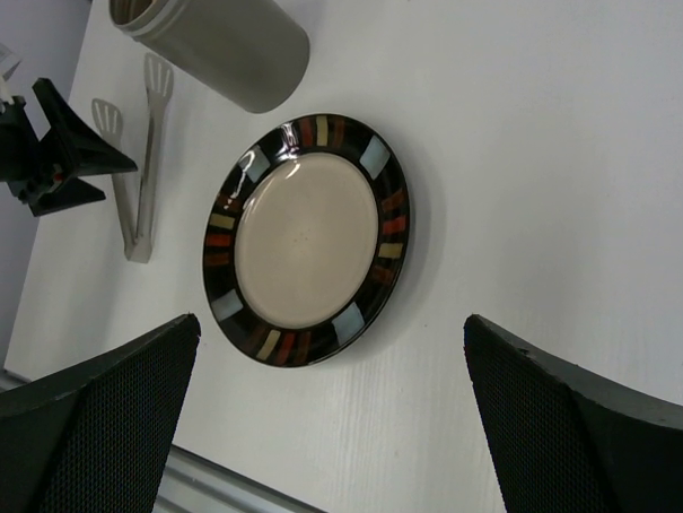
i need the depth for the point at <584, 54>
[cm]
Estimated at 30.3 cm.
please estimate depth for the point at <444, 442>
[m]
Its depth is about 0.302 m.
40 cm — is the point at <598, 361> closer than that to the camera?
yep
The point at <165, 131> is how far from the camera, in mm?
Around 574 mm.
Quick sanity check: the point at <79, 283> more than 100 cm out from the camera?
nope
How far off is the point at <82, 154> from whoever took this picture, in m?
Roughly 0.456 m.
